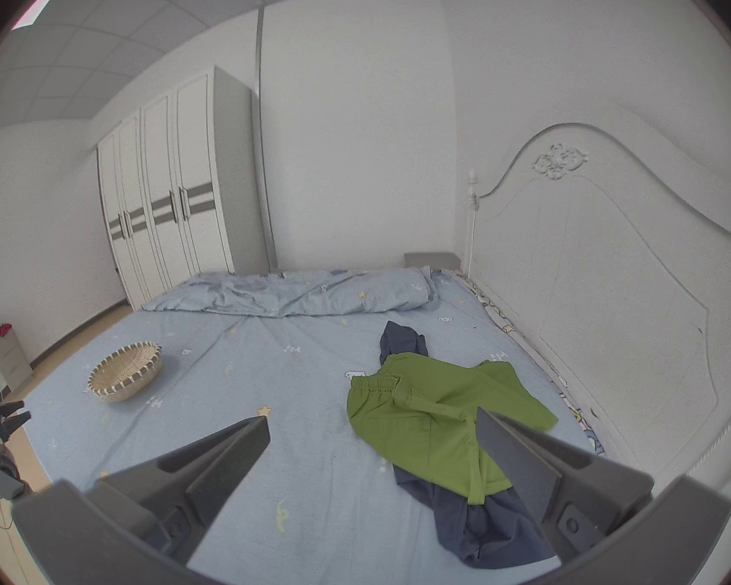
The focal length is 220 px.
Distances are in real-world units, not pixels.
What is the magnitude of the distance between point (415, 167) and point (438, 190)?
25.0 cm

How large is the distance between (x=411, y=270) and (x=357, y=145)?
1168mm

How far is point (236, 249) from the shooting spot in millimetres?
1470

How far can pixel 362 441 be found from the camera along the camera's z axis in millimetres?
376

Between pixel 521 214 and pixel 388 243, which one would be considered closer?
pixel 521 214

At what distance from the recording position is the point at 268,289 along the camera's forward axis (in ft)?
3.277

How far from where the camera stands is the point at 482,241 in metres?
1.016

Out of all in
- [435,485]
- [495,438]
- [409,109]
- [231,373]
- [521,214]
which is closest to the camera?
[495,438]

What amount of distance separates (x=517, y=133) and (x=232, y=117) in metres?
1.771

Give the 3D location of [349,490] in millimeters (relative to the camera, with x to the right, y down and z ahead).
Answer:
(-27, 319, 285)

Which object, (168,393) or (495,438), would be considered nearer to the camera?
(495,438)

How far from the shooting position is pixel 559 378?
443 millimetres

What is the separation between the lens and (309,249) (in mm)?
1882

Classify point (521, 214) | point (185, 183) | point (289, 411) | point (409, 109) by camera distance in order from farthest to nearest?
point (409, 109) > point (185, 183) > point (521, 214) > point (289, 411)

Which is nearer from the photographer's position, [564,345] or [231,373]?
[564,345]

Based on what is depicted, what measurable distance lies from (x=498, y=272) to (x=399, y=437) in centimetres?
79.6

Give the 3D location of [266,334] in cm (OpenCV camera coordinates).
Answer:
(-35.4, 14.5, 74.9)

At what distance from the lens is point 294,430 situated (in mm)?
397

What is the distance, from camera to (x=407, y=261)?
1546mm

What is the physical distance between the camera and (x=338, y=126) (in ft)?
4.958

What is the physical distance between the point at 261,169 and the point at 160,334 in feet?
4.864

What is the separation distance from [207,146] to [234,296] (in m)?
1.072

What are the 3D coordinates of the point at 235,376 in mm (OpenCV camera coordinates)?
(-363, 229, 543)
